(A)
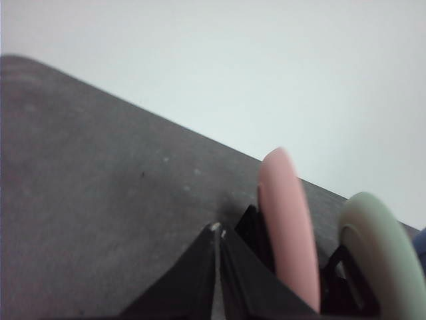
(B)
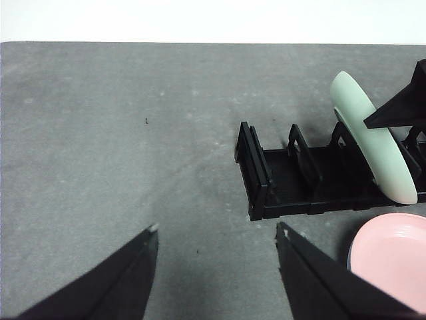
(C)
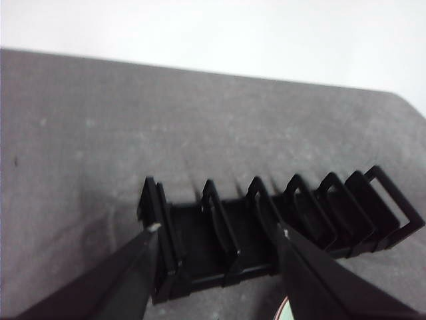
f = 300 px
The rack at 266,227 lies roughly 31 cm from the fingertips.
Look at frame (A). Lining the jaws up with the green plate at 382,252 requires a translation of 17 cm to the right and 14 cm down.
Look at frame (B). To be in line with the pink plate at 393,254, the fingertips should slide 23 cm to the right.
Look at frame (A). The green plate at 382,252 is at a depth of 33 cm.
